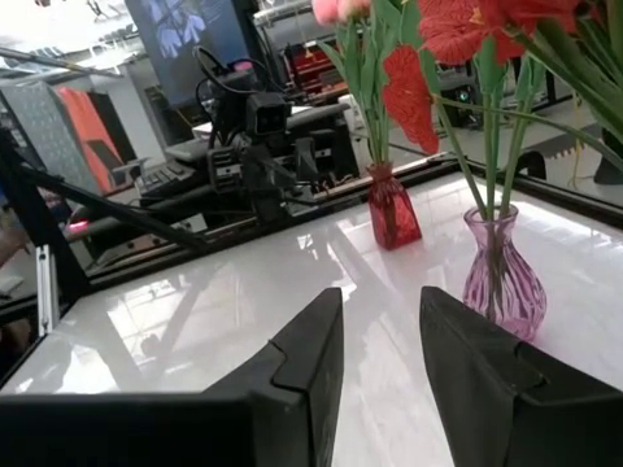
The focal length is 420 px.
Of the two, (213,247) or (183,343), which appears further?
(213,247)

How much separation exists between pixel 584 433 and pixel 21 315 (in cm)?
85.2

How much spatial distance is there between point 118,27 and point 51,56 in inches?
26.16

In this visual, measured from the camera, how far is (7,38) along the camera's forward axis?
3894mm

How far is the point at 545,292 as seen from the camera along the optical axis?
1.118ft

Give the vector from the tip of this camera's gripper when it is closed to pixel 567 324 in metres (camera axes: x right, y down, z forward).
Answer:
(0.175, 0.050, 0.192)

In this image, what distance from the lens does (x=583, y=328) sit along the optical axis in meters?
0.292

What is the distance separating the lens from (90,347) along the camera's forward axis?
1.679 feet

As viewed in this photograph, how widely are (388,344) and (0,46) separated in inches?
192.04

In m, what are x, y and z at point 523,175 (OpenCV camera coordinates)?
(0.306, -0.083, 0.578)

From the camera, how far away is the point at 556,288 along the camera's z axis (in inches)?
13.44

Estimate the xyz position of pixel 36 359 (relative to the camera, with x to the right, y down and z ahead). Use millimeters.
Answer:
(-332, 154, 526)

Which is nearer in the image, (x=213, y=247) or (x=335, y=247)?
(x=335, y=247)

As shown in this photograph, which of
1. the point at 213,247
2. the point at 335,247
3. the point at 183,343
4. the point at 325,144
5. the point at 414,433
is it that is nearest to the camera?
the point at 414,433

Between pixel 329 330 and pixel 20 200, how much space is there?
2.501ft

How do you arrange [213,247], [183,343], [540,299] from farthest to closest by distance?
[213,247] → [183,343] → [540,299]

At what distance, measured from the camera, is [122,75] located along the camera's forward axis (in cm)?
417.4

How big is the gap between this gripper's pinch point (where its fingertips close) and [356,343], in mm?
266

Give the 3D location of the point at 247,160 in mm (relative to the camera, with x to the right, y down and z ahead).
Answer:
(-82, -95, 552)

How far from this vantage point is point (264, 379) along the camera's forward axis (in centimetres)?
6.1

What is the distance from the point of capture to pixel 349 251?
537mm

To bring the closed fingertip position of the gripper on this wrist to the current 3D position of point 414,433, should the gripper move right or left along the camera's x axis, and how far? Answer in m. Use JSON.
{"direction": "right", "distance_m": 0.047}

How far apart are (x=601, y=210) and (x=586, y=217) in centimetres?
1.8

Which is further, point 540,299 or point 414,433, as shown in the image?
point 540,299

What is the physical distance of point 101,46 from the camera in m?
4.035

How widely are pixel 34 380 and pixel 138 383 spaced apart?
15.7 centimetres

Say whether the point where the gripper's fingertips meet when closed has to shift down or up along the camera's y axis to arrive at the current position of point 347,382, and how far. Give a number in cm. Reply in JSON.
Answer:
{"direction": "down", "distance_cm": 9.6}
